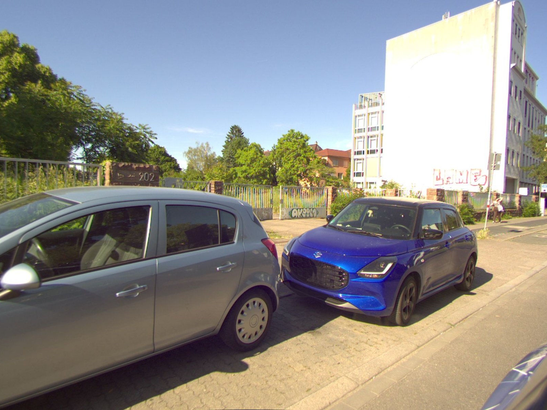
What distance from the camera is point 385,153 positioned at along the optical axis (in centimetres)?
4704

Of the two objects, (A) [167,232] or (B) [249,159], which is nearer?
(A) [167,232]

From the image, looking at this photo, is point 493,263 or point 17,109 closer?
point 493,263

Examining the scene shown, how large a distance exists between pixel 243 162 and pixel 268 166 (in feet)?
18.4

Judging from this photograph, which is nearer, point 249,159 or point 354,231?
point 354,231

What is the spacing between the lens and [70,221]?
2.14 metres

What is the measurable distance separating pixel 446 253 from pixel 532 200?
3477cm

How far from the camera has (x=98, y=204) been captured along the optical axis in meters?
2.29

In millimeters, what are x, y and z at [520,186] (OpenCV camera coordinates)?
(29734, -2213, 43021)

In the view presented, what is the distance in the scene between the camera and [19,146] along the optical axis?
15270 mm

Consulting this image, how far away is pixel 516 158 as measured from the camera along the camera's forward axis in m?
41.0

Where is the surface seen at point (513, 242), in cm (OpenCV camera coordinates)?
(831, 123, 1239)

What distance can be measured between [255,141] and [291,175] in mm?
18255

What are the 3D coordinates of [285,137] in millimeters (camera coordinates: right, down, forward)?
(2235, -12304, 64449)

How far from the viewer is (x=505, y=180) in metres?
38.3

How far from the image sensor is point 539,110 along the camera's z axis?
54.9 meters

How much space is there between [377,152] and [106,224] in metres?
56.8

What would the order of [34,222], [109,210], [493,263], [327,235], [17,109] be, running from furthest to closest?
[17,109] → [493,263] → [327,235] → [109,210] → [34,222]

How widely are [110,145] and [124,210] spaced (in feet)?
44.0

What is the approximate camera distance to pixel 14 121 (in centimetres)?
1175

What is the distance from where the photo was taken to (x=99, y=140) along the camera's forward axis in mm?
13569

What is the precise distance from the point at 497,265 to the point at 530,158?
5374 centimetres

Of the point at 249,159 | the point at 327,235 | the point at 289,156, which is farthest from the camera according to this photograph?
the point at 249,159
